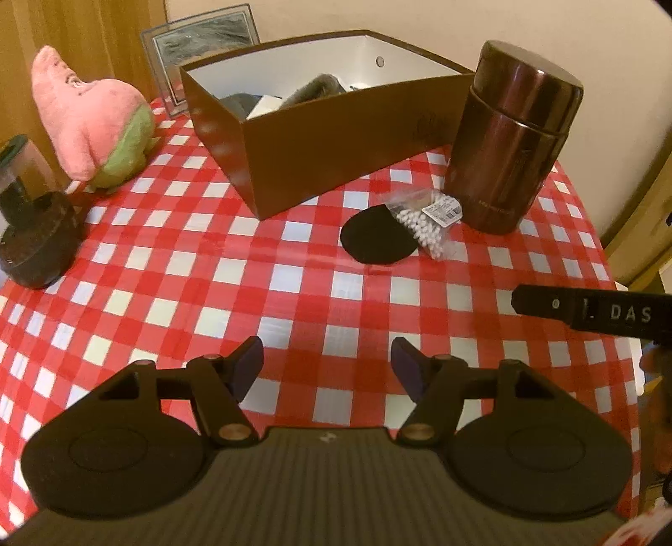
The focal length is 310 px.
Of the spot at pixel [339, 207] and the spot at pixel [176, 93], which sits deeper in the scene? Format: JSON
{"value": "spot at pixel [176, 93]"}
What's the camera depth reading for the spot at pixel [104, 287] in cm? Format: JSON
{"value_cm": 26.5}
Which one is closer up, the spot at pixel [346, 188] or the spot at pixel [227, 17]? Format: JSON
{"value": "spot at pixel [346, 188]"}
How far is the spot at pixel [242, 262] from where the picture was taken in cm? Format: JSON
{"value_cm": 28.9}
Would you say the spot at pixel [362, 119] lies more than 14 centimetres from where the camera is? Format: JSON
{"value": true}
